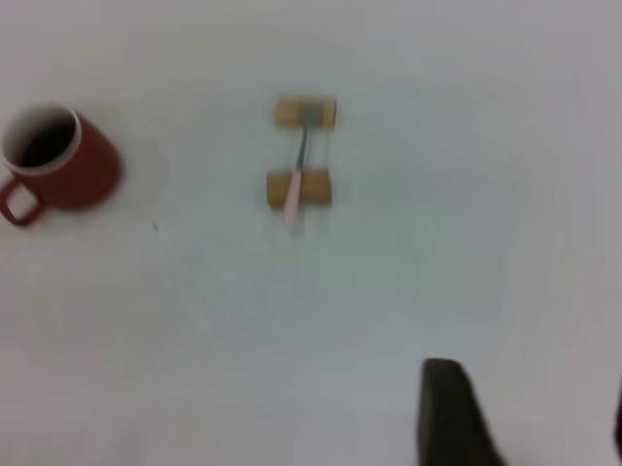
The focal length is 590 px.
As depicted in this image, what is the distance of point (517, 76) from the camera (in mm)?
631

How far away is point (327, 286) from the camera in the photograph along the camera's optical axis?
1.833ft

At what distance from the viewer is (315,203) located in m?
0.591

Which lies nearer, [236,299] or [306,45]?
[236,299]

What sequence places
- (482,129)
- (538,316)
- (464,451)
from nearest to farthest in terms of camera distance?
(464,451)
(538,316)
(482,129)

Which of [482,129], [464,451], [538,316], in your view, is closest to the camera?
[464,451]

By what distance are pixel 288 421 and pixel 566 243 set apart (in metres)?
0.305

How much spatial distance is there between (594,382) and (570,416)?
3.6 centimetres

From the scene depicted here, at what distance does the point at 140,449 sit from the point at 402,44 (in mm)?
492

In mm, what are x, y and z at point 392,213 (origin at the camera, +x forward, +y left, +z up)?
(582, -85, 25)

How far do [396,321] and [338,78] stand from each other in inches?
10.90

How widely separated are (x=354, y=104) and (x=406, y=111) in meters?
0.056

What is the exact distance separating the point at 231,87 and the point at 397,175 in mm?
208

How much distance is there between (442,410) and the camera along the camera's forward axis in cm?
10.1

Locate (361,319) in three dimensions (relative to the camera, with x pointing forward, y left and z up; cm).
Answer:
(54.5, -5.1, -7.6)

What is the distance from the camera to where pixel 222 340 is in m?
0.548

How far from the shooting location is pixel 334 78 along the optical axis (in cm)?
64.7

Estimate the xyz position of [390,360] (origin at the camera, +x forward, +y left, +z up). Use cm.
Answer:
(53.0, -7.5, -11.0)

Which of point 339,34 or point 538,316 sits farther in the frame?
point 339,34

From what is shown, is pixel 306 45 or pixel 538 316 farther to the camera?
pixel 306 45

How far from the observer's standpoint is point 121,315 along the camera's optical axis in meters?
0.564

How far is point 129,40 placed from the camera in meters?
0.685

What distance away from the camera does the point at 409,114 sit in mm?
623
